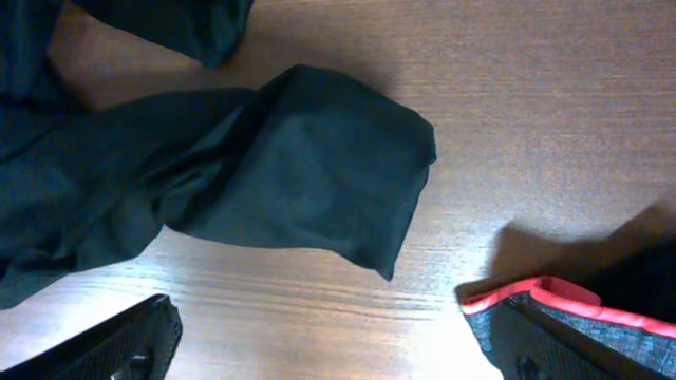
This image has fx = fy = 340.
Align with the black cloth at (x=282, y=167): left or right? Left
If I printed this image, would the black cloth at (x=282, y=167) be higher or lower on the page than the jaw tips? Higher
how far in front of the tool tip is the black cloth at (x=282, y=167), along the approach 154 mm
